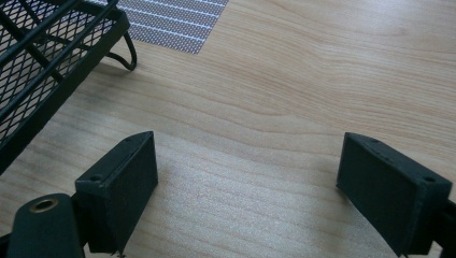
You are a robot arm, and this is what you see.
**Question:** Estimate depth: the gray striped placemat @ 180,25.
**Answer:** 0.151 m.

